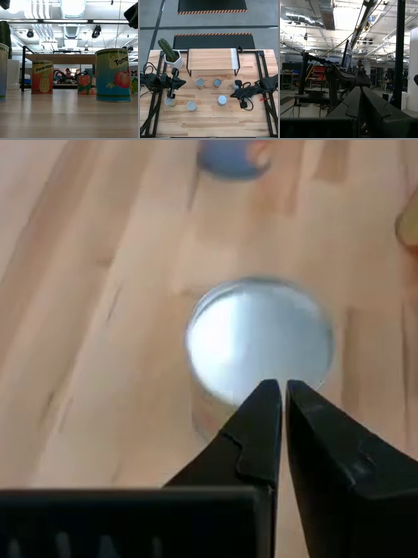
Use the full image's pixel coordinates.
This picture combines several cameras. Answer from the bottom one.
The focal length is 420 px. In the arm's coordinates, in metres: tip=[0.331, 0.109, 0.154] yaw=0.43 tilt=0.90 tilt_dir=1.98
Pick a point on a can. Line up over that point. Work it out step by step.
Can: pixel (258, 341)
Going straight down, the gripper lands at: (261, 506)
Offset right in the picture ≈ -0.005 m
Offset up in the picture ≈ 0.053 m
Picture right, in the arm's axes = (cos(yaw), sin(yaw)) = (cos(0.43), sin(0.43)) = (0.909, 0.417)
Picture up, in the arm's axes = (-sin(yaw), cos(yaw)) = (-0.417, 0.909)
Move = offset right × picture right + offset up × picture up = -0.005 × (0.909, 0.417) + 0.053 × (-0.417, 0.909) = (-0.027, 0.046) m
Target = tip + move = (0.331, 0.109) + (-0.027, 0.046) = (0.304, 0.155) m
Length of the move = √((-0.027)² + 0.046²) = 0.053 m
Lined up before moving (within 0.02 m)? 0.053 ≥ 0.02, so no
